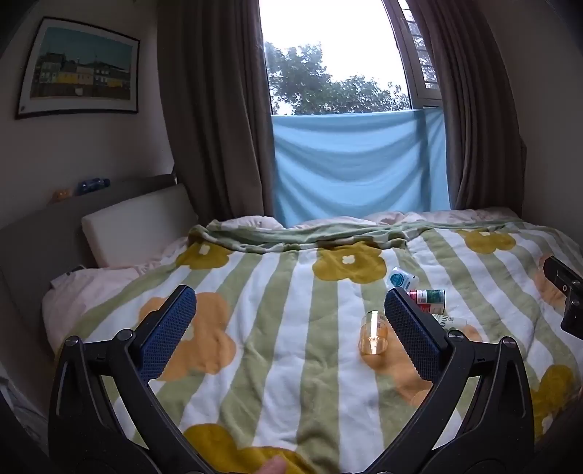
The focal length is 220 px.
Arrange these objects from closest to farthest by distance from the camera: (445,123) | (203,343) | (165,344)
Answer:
1. (165,344)
2. (203,343)
3. (445,123)

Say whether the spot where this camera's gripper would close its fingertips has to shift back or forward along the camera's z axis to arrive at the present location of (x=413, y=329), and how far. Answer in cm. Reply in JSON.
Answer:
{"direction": "back", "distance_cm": 5.4}

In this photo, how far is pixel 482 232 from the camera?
63.3 centimetres

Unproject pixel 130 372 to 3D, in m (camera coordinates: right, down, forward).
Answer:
(-0.052, 0.047, 0.046)

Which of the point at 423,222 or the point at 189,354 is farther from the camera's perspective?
the point at 423,222

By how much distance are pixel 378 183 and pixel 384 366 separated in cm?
104.4

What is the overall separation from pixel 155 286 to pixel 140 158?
2.516ft

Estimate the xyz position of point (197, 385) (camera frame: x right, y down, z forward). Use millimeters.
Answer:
(-179, 306, 320)

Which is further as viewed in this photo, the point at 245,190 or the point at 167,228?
the point at 245,190

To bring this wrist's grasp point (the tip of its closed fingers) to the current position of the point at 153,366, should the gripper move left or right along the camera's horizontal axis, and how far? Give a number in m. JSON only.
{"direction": "left", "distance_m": 0.055}

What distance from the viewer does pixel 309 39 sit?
100.9 cm

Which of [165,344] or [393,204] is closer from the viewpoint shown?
[165,344]

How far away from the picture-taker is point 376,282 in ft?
1.958

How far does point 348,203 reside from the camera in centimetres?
125.0

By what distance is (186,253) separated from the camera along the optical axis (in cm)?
77.9

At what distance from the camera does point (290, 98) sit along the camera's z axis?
115.4cm

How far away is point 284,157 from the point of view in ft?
4.024

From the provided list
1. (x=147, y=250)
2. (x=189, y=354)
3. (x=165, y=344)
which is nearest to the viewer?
(x=165, y=344)

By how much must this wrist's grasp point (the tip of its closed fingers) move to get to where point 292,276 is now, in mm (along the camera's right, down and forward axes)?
(1, 122, 538)

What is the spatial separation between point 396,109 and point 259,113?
78.7cm

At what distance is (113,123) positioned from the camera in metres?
0.747

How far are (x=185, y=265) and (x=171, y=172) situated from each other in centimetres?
73.0

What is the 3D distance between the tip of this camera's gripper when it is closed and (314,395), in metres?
0.311

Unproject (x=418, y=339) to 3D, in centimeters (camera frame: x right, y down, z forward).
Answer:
(5.1, 4.6, 7.2)

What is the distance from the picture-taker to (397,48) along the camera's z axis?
94.6 cm

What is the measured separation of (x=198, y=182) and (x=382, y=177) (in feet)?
3.342

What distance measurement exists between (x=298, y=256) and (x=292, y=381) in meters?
0.474
